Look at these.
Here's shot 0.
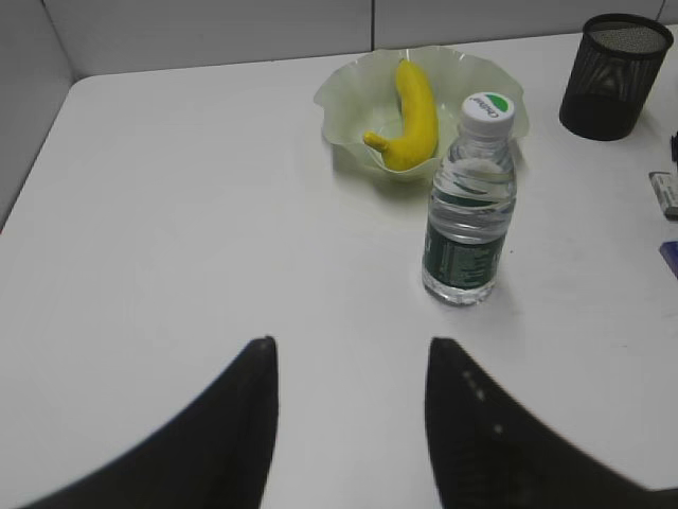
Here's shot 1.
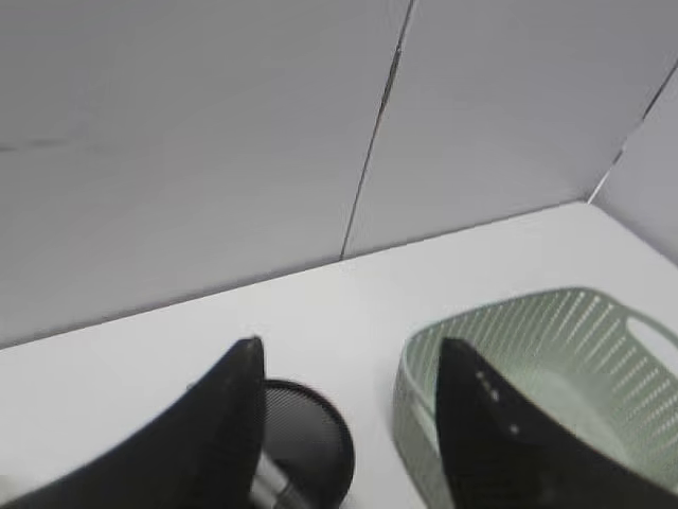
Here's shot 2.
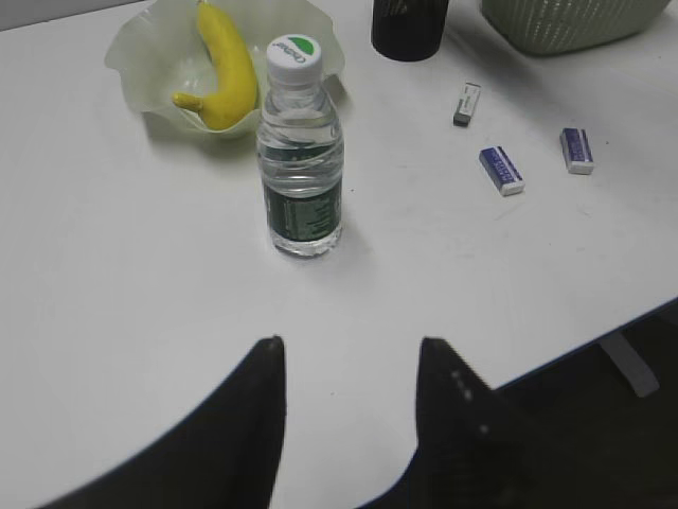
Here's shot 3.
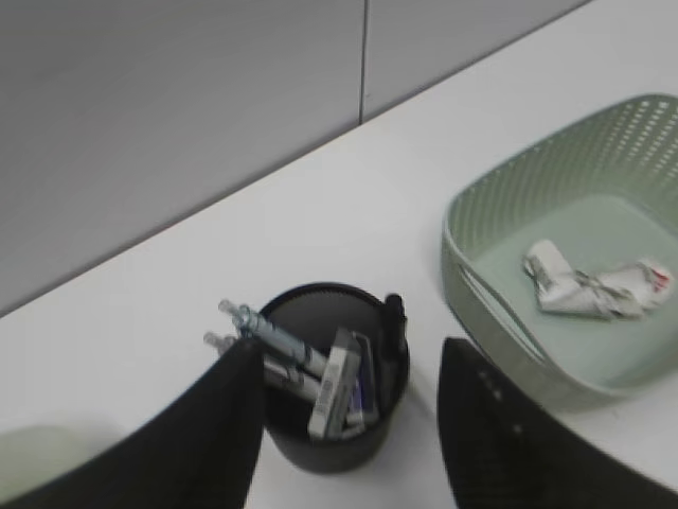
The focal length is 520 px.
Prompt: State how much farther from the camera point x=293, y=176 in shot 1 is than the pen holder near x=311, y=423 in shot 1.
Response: Close to 12.6 cm.

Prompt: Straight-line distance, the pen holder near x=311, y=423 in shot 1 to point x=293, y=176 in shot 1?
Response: About 19.3 cm, straight-line.

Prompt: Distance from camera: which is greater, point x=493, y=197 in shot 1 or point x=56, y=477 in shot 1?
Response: I think point x=493, y=197 in shot 1.

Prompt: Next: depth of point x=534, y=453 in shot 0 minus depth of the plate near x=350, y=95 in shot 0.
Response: Just about -49.8 cm.

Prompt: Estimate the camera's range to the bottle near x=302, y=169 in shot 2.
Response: 32.5 cm, roughly.

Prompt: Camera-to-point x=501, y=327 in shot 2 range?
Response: About 38.0 cm.

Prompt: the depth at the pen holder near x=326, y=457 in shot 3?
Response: Looks like 24.1 cm.

